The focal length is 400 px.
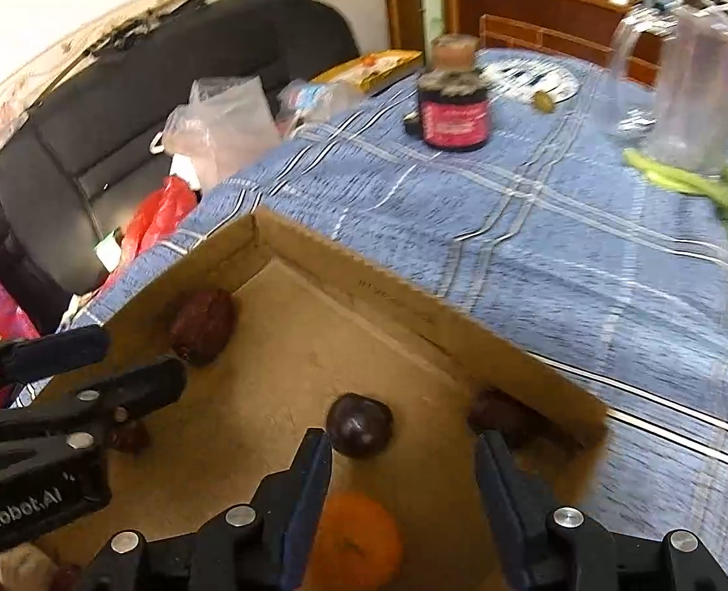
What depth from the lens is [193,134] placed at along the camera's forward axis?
578 mm

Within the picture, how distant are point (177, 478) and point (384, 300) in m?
0.125

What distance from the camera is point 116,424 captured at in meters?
0.108

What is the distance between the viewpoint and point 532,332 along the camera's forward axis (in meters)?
0.180

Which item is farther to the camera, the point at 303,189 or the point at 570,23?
the point at 570,23

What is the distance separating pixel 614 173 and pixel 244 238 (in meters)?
0.269

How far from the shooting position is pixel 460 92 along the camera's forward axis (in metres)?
0.260

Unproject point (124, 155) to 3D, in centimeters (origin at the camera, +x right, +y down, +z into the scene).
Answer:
(-56.6, -33.9, 78.9)

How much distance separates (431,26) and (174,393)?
1.442 m

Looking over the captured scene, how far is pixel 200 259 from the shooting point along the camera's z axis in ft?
0.674

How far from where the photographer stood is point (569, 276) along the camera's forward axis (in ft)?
0.575

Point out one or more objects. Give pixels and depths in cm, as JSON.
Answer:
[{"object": "dark round fruit", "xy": [359, 424], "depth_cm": 14.6}, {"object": "open cardboard box", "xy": [380, 285], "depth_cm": 17.0}]

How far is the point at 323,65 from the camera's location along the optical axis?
1.028m

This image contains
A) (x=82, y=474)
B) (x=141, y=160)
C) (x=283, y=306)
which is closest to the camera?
(x=82, y=474)

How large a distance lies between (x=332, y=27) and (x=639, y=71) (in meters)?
0.849

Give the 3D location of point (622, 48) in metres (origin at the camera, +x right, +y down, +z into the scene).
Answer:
(0.184, -0.192, 0.212)

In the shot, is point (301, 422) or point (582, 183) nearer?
point (301, 422)

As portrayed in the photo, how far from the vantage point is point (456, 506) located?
5.28 inches
